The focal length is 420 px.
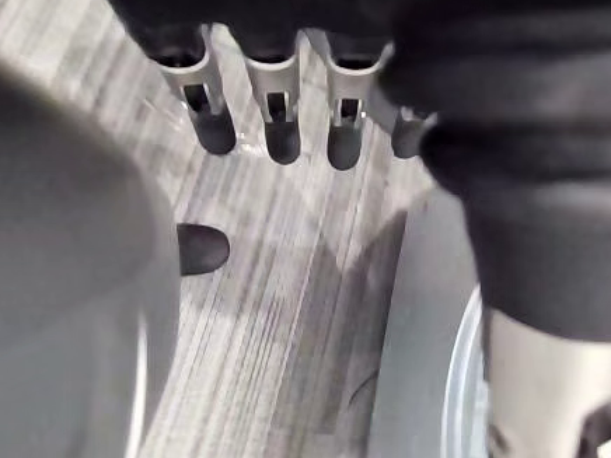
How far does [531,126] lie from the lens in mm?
70

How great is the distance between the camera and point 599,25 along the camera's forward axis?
0.059 metres

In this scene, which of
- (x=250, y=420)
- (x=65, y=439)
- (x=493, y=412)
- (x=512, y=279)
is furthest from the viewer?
(x=250, y=420)

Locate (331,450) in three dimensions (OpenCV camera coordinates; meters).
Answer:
(0.034, 0.289, 0.556)

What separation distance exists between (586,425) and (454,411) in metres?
0.330

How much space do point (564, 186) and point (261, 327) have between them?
0.526 meters

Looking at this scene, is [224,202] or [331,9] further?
[224,202]

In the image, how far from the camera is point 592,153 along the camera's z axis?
0.068 m

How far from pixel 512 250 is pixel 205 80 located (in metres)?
0.111

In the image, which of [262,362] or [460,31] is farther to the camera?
[262,362]

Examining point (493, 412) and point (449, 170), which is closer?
point (449, 170)

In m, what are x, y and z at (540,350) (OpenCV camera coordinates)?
(0.054, 0.028, 0.094)

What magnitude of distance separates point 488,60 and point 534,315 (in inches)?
2.20

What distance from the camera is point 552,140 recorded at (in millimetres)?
70

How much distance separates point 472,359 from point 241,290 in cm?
30.8

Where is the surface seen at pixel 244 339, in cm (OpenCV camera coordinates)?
(-7.9, 14.4, 56.0)

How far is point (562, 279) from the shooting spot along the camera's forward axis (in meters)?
0.082

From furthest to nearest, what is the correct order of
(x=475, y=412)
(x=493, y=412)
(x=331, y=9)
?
(x=475, y=412) → (x=493, y=412) → (x=331, y=9)

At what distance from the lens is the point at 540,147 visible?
0.235ft

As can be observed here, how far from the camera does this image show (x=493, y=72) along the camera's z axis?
6.9cm

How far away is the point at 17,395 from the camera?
6.57 inches

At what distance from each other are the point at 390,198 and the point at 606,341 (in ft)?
1.917

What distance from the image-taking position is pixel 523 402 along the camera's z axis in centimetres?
10.5
